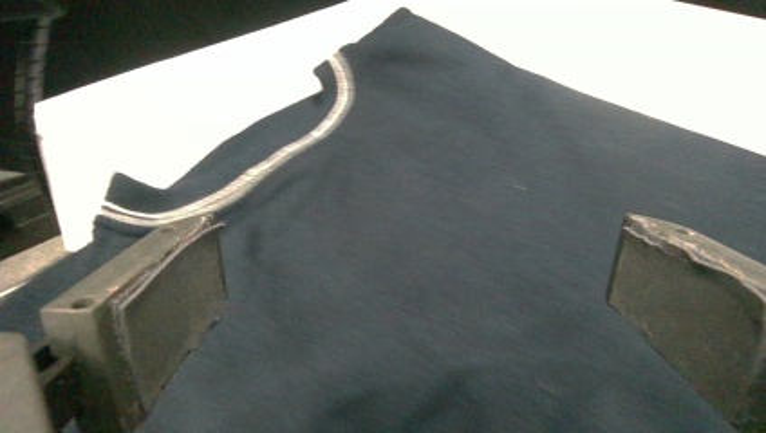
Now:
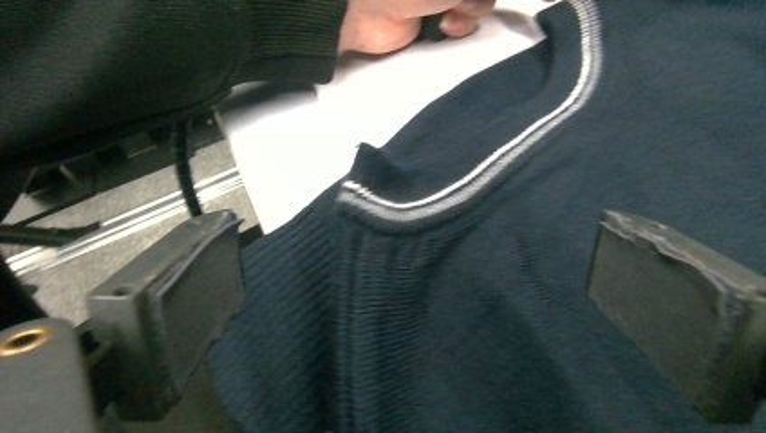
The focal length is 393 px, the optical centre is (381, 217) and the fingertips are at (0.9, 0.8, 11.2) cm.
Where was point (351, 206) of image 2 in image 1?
[104, 218]
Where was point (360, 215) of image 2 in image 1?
[110, 223]
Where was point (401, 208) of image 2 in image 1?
[156, 217]
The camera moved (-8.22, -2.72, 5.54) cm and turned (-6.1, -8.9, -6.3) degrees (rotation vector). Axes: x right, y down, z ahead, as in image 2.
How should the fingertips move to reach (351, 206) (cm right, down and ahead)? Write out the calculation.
In image 1: (104, 218)
Lens distortion: small
Corrected for the turn = (104, 218) rotated by (6.1, 8.9, 6.3) degrees = (189, 153)
Parallax in x = 189 - 351 = -162 px
Pixels from centre = 189 - 381 = -192 px
Depth = (focal length × move right - pixels from centre × move ahead) / parallax = (393 × (-8.22) - (-192) × 5.54) / (-162) = (-3230.46 - (-1063.68)) / (-162) = -2166.78 / (-162) = 13.4 cm
Right of the camera = (x - centre x) × depth / focal length = (351 - 381) × 13.4 / 393 = -1.0 cm
Down from the camera = (y - centre y) × depth / focal length = (206 - 217) × 13.4 / 393 = -0.4 cm
From the fingertips = (right, down, depth) - fingertips = (-1.0, -0.4, 13.4) - (0.9, 0.8, 11.2) = (-1.9, -1.2, 2.2) cm
Would the fingertips close on that exact spot? no
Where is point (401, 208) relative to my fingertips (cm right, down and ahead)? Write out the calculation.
In image 1: (156, 217)
Lens distortion: small
Corrected for the turn = (156, 217) rotated by (6.1, 8.9, 6.3) degrees = (233, 157)
Parallax in x = 233 - 401 = -168 px
Pixels from centre = 233 - 381 = -148 px
Depth = (focal length × move right - pixels from centre × move ahead) / parallax = (393 × (-8.22) - (-148) × 5.54) / (-168) = (-3230.46 - (-819.92)) / (-168) = -2410.54 / (-168) = 14.3 cm
Right of the camera = (x - centre x) × depth / focal length = (401 - 381) × 14.3 / 393 = 0.7 cm
Down from the camera = (y - centre y) × depth / focal length = (208 - 217) × 14.3 / 393 = -0.3 cm
From the fingertips = (right, down, depth) - fingertips = (0.7, -0.3, 14.3) - (0.9, 0.8, 11.2) = (-0.2, -1.1, 3.1) cm
Would the fingertips close on that exact spot? no
